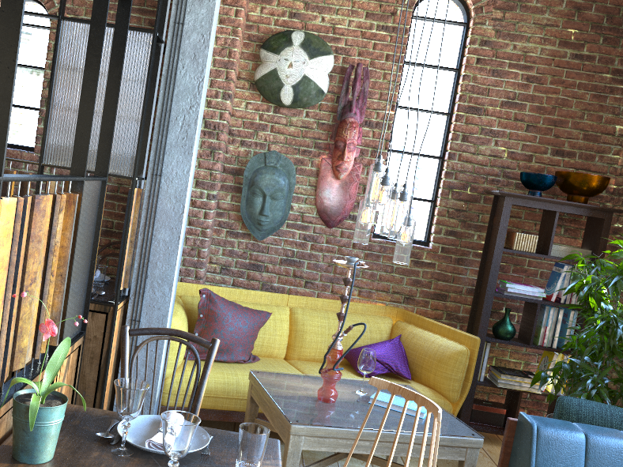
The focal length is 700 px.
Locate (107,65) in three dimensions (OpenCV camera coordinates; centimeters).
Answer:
(-92, -76, 307)

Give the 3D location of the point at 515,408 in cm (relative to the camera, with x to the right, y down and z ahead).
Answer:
(135, 117, 484)

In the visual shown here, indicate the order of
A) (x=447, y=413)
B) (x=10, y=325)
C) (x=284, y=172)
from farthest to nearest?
(x=284, y=172), (x=447, y=413), (x=10, y=325)

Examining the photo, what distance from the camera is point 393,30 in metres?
4.89

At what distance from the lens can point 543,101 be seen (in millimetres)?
4995

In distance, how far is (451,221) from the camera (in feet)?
16.5

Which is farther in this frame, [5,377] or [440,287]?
[440,287]

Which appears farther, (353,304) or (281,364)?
(353,304)

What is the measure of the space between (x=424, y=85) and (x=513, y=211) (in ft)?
3.53

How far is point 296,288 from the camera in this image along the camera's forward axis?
4.99 meters

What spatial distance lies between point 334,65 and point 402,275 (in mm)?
1544

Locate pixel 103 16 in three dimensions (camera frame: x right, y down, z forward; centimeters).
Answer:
(-66, -69, 217)

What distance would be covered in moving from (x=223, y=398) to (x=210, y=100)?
1.90 metres

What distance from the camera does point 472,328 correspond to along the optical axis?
16.3ft

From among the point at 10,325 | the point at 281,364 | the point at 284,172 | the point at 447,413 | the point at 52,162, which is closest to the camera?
the point at 10,325

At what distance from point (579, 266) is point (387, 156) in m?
1.45

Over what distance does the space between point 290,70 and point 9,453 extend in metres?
3.52

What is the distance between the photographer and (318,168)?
4.94 metres

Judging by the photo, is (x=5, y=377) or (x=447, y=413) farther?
(x=447, y=413)

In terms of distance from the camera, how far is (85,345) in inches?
124

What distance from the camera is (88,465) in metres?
1.71

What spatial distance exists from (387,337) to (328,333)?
0.43m

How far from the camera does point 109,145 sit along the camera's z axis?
253 centimetres
